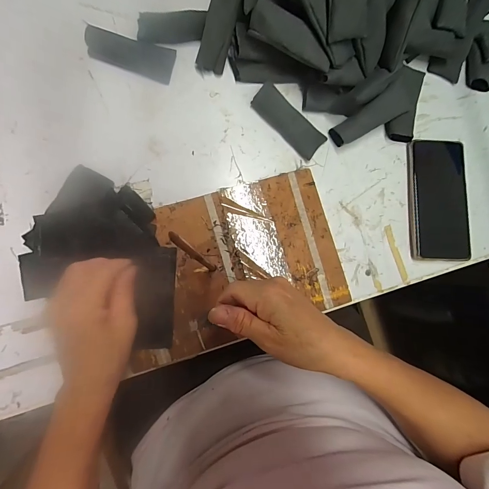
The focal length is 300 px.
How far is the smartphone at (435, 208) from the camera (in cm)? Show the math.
Edges: (435, 140), (441, 260)
Real size parallel to the image plane ≈ 15.9 cm
Size in the image = √((441 − 435)² + (260 − 140)²) = 120 px
Distance = focal length × real size / size in the image = 300 × 15.9 / 120 = 39.8 cm
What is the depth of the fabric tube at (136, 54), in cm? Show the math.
Edges: (84, 41), (173, 67)
Real size parallel to the image plane ≈ 11.7 cm
Size in the image = √((173 − 84)² + (67 − 41)²) = 93 px
Distance = focal length × real size / size in the image = 300 × 11.7 / 93 = 37.7 cm
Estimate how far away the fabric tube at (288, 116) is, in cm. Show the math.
Edges: (258, 91), (316, 150)
Real size parallel to the image plane ≈ 10.5 cm
Size in the image = √((316 − 258)² + (150 − 91)²) = 83 px
Distance = focal length × real size / size in the image = 300 × 10.5 / 83 = 38.0 cm
